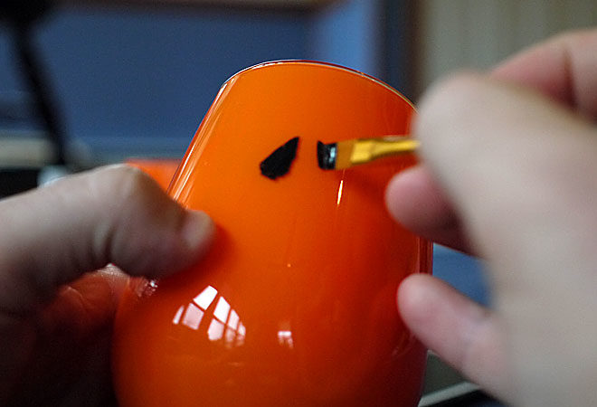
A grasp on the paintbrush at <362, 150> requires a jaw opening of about 0.7cm.
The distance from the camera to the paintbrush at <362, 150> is 25.1cm.
